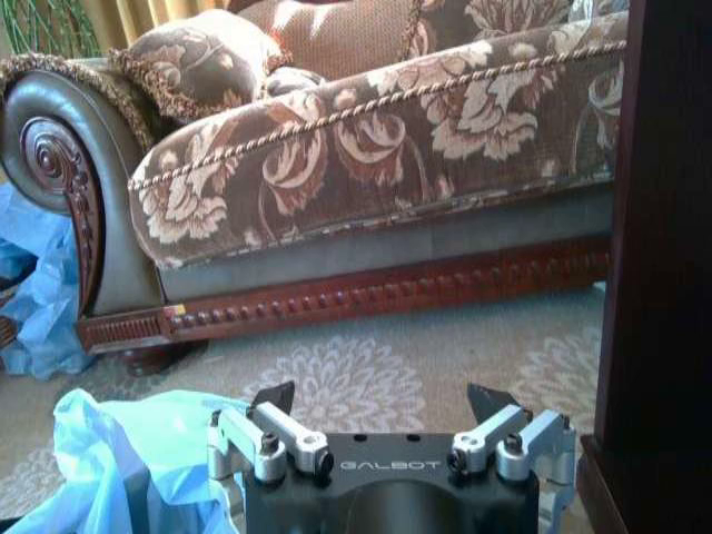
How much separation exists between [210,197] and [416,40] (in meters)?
0.80

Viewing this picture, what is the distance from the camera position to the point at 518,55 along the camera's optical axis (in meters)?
0.64

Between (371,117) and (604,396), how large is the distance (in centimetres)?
49.4

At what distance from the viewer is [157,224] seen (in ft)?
2.50

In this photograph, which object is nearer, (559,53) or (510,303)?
(559,53)

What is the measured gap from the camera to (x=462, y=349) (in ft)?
2.69

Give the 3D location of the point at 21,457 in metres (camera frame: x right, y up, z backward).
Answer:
(-0.780, -0.316, -0.833)

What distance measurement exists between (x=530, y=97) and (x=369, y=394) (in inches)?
20.76

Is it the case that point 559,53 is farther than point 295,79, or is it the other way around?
point 295,79

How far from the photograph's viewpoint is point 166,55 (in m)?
0.84

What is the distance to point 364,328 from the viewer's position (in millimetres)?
964

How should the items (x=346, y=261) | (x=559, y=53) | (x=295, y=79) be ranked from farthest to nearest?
(x=295, y=79) > (x=346, y=261) > (x=559, y=53)

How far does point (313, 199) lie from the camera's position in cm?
71.0

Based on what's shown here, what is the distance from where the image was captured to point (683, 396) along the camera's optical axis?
440 millimetres

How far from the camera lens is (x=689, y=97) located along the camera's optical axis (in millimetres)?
351

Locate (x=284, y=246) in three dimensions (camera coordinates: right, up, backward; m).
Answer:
(-0.158, 0.045, -0.763)

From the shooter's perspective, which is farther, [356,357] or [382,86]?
[356,357]

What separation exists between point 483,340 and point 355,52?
3.231 ft

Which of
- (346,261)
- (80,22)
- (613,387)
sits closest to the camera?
(613,387)

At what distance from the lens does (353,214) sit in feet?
2.32

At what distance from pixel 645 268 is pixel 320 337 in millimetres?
724

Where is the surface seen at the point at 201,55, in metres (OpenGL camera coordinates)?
(-0.380, 0.398, -0.868)

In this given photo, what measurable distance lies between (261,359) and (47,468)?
48.1 cm
